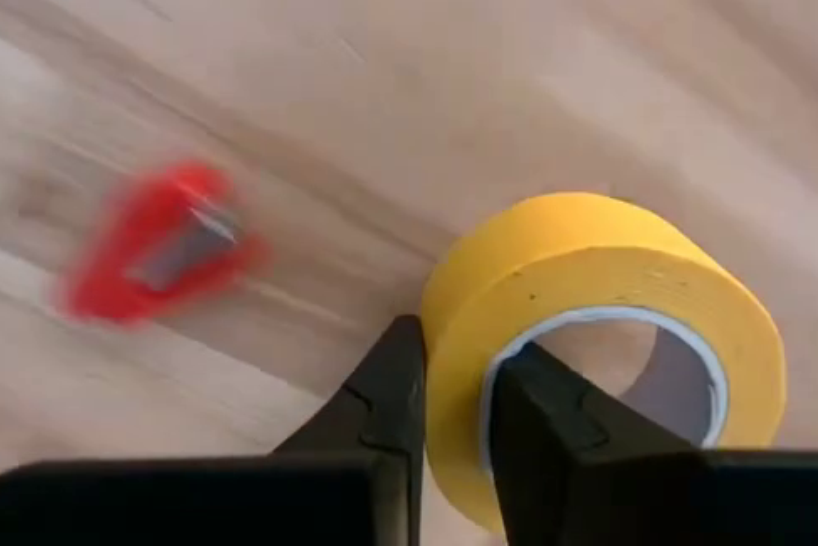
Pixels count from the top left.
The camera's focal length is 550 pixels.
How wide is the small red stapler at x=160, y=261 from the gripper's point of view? Approximately 0.03 m.
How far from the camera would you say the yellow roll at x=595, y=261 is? Approximately 0.08 m.
